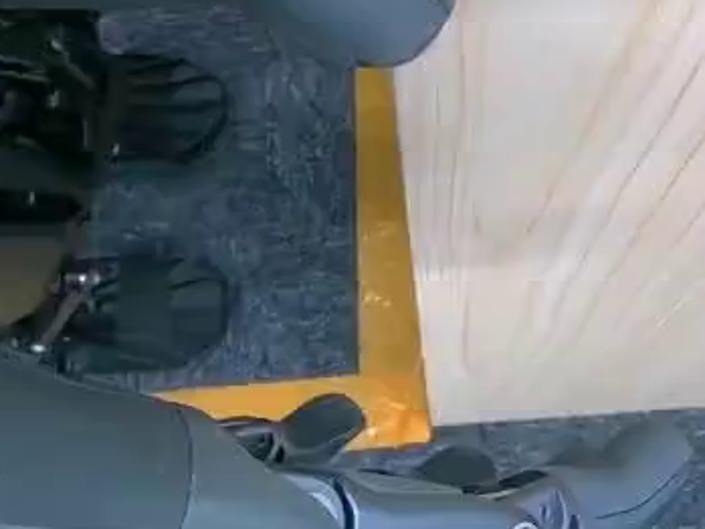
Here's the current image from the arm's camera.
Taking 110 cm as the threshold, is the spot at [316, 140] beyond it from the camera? No.
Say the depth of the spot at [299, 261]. 72.9 cm.
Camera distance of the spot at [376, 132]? 75.7 cm.
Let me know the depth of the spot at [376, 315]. 71.1 cm.
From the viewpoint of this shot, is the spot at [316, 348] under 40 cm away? No.
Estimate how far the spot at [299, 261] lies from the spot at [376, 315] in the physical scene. 7.8 cm.
